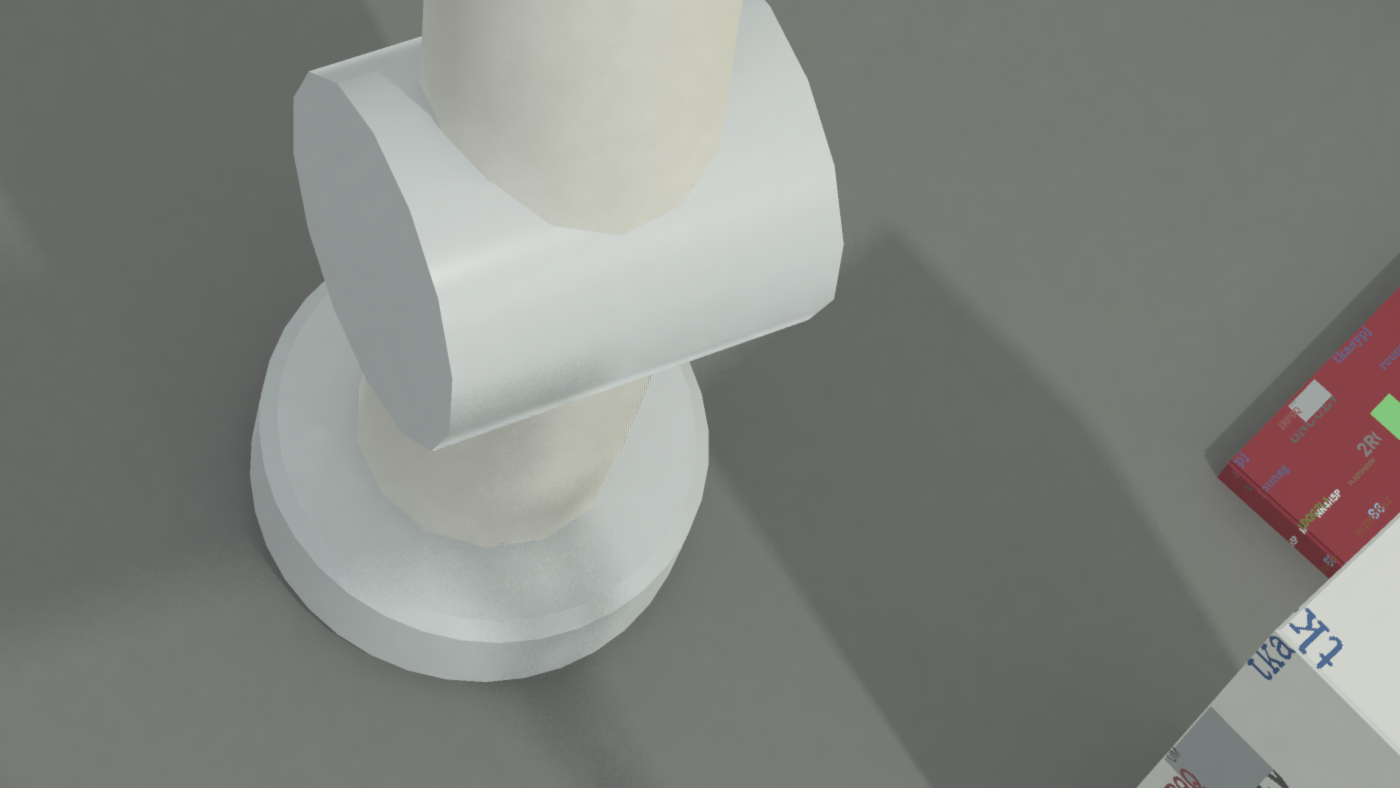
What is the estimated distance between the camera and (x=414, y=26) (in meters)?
1.043

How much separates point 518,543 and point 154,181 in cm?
14.5

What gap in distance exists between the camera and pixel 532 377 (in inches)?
32.42

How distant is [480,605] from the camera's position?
3.088ft

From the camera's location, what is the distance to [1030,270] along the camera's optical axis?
104.7cm

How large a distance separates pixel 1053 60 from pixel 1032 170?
35 millimetres

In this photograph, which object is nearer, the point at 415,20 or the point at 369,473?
the point at 369,473

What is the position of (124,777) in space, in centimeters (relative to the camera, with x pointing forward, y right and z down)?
(94.4, -13.8, 9.2)

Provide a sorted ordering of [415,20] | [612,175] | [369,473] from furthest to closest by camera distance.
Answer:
[415,20] > [369,473] > [612,175]

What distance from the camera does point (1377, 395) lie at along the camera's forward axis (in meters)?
1.040

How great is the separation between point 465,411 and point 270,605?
0.165 m

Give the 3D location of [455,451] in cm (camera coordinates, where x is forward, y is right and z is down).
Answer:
(90.3, -5.6, 1.3)

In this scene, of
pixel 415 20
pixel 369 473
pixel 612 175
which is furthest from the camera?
pixel 415 20

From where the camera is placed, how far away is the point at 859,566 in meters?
1.003

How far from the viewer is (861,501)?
1.010m

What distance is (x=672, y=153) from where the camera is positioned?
80.1 centimetres

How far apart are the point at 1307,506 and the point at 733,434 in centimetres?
15.0

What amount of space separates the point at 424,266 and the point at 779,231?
79 millimetres

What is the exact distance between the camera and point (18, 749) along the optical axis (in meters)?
0.942

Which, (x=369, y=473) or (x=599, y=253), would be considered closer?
(x=599, y=253)

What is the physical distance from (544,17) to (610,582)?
0.735ft

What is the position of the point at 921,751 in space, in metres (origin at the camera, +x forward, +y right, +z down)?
(0.985, 0.055, 0.089)

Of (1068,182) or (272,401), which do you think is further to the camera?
(1068,182)
